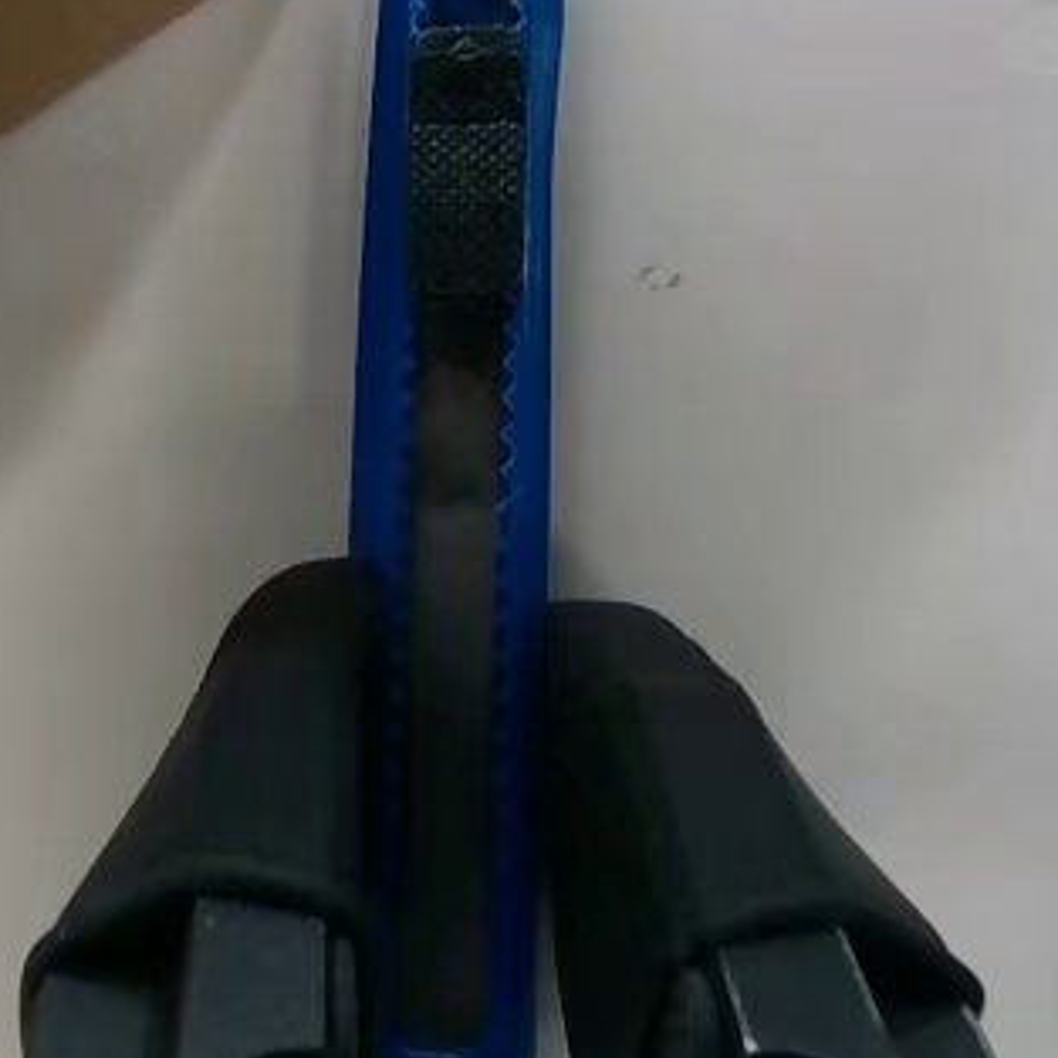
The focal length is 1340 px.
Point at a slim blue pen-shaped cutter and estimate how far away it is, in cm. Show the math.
Pixel: (471, 5)
Opposite edges: (352, 488), (545, 493)
Size in the image = √((545 - 352)² + (493 - 488)²) = 193 px
Physical size ≈ 1.4 cm
Distance = focal length × physical size / size in the image = 1340 × 1.4 / 193 = 9.7 cm
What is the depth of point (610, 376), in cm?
10.9
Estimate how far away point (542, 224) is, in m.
0.10
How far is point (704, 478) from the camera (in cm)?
10.7
